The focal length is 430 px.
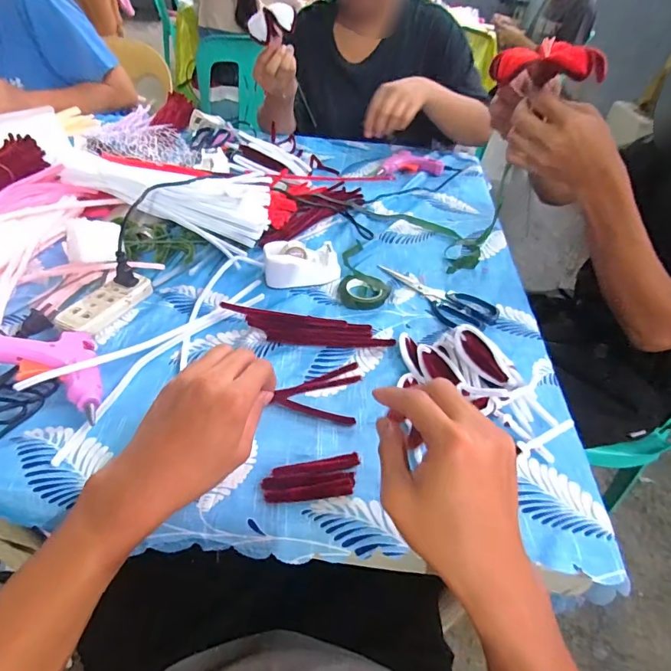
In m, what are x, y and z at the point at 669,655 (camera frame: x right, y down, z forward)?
(0.695, 0.666, 0.888)

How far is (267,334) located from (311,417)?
0.127m

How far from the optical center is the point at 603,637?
905mm

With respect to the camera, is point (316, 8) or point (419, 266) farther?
point (316, 8)

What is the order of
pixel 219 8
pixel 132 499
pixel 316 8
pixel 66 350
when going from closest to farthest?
pixel 132 499 < pixel 66 350 < pixel 316 8 < pixel 219 8

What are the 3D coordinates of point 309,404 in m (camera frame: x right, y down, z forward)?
(-0.026, 0.068, 0.425)

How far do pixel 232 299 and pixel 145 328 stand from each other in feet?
0.358

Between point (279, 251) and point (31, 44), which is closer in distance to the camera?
point (279, 251)

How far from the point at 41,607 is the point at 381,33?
3.869 feet

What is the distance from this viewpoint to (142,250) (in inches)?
23.33

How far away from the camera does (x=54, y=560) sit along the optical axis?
27.3cm

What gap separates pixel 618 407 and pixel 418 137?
0.784 meters

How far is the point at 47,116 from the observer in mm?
728

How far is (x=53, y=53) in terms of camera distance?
0.945 meters

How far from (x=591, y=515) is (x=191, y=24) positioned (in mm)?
2627

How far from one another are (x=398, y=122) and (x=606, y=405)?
2.025 ft

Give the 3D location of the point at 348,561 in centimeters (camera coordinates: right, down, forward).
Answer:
(1.0, 17.5, 33.0)

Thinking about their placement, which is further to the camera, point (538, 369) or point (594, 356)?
point (594, 356)

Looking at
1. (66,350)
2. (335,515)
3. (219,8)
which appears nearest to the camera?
(335,515)

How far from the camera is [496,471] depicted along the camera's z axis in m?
0.263

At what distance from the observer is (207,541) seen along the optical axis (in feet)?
1.131

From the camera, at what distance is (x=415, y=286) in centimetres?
59.3

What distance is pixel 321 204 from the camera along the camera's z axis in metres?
0.731
